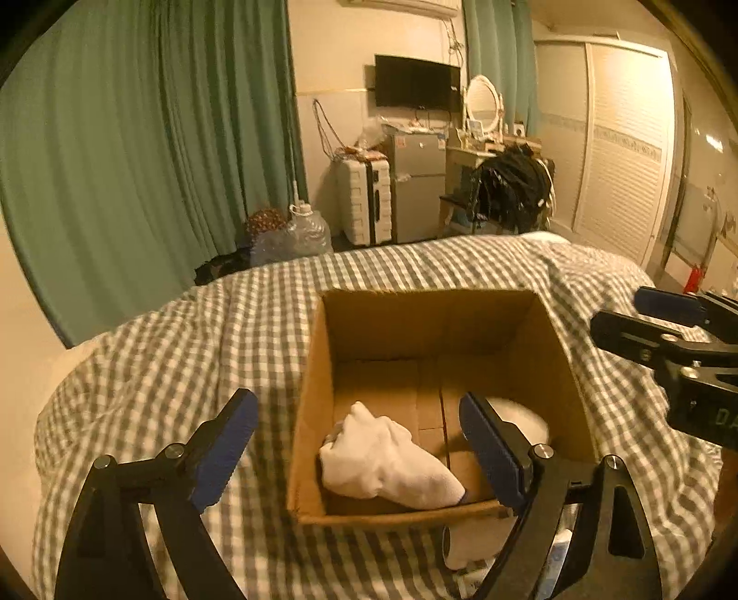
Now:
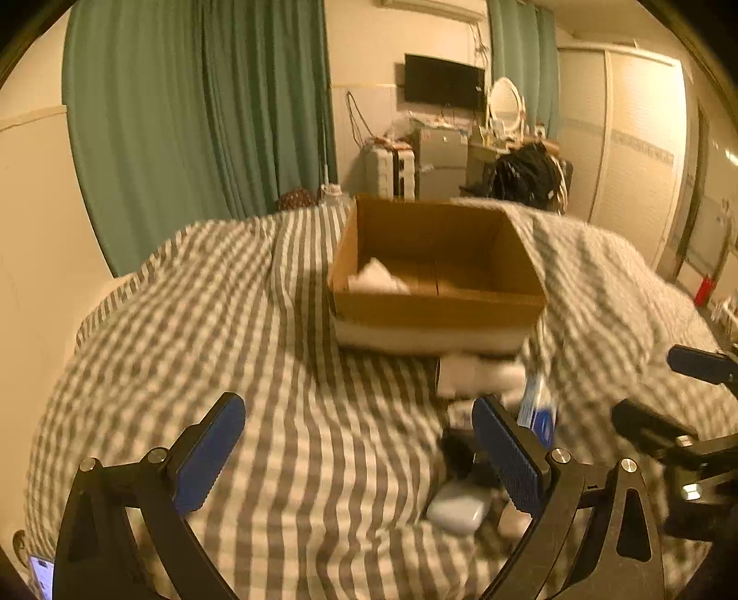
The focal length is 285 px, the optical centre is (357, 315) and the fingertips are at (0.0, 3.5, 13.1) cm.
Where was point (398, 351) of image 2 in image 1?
[396, 522]
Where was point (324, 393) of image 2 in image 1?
[311, 580]
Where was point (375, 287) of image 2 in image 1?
[359, 459]
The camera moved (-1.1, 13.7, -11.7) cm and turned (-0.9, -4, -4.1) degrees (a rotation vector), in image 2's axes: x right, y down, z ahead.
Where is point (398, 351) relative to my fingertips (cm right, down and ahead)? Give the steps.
Same point in image 1: (396, 522)
Lens distortion: too large to triangulate
Depth by eye ~ 30.7 cm
Right of the camera = (x - centre x) * depth / focal length = (398 - 357) * 30.7 / 285 = 4.4 cm
Down from the camera = (y - centre y) * depth / focal length = (351 - 315) * 30.7 / 285 = 3.9 cm
From the fingertips = (right, down, depth) - fingertips = (4.4, 3.9, 30.7) - (0.0, 3.5, 13.1) = (4.4, 0.4, 17.6) cm
Between the fingers? no
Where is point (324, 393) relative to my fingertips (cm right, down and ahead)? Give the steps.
Same point in image 1: (311, 580)
Lens distortion: too large to triangulate
Depth by eye ~ 28.6 cm
Right of the camera ~ -3.4 cm
Down from the camera ~ 8.2 cm
From the fingertips = (right, down, depth) - fingertips = (-3.4, 8.2, 28.6) - (0.0, 3.5, 13.1) = (-3.4, 4.7, 15.5) cm
Between the fingers? no
